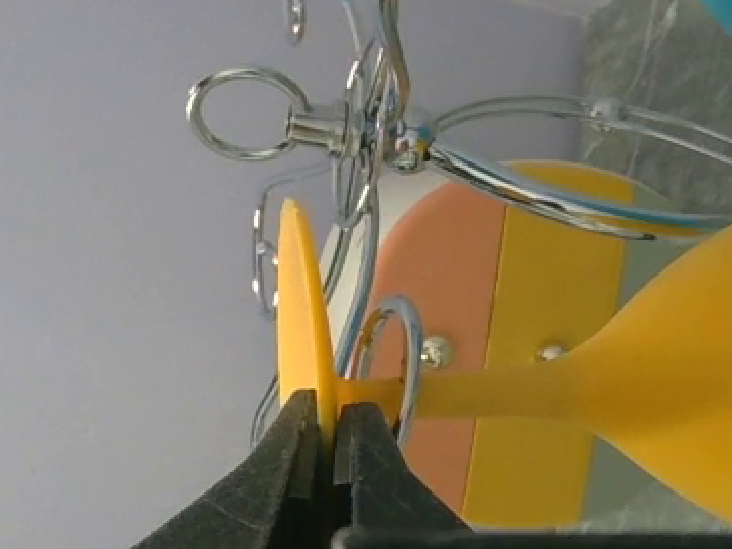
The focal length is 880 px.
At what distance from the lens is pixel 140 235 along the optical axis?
0.73m

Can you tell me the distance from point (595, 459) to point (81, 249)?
0.44 metres

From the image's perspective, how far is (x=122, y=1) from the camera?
29.03 inches

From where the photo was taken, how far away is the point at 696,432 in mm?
152

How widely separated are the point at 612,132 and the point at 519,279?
28.3cm

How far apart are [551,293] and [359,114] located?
0.997ft

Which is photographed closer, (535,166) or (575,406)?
(575,406)

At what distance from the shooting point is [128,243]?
729 millimetres

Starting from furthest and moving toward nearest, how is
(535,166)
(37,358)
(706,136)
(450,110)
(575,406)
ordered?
1. (450,110)
2. (37,358)
3. (706,136)
4. (535,166)
5. (575,406)

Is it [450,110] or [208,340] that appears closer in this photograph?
[208,340]

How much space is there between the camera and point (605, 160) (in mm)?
751

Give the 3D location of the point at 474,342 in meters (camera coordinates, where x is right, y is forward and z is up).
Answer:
(0.064, 0.516, -0.040)

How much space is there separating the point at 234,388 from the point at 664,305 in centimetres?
61.5

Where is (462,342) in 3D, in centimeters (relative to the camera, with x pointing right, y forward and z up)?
(5.7, 51.4, -4.0)

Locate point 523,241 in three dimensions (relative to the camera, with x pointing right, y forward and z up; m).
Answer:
(0.093, 0.516, 0.019)

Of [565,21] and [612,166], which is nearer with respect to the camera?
[612,166]

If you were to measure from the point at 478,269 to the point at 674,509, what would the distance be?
0.25m

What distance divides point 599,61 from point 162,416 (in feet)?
1.61

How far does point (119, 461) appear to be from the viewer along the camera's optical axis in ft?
2.35

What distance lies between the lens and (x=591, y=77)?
0.79 m

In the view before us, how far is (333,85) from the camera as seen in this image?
0.78 metres

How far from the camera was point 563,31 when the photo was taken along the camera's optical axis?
0.84 meters

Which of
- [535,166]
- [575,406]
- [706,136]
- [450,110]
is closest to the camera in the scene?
[575,406]
